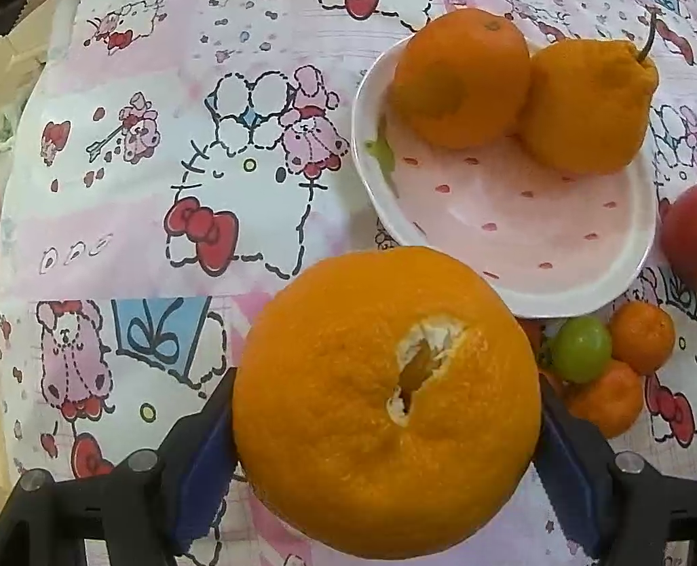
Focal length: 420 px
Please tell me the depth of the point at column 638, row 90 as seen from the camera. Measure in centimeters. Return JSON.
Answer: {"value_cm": 16}
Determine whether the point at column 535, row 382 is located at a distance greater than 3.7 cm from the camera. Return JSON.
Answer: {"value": true}
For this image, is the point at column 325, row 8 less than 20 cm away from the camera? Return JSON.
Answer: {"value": false}
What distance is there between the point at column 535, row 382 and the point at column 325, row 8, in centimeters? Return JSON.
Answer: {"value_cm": 28}
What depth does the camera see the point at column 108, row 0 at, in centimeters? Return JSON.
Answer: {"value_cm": 24}
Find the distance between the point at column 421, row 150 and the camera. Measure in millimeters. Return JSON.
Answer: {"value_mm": 234}
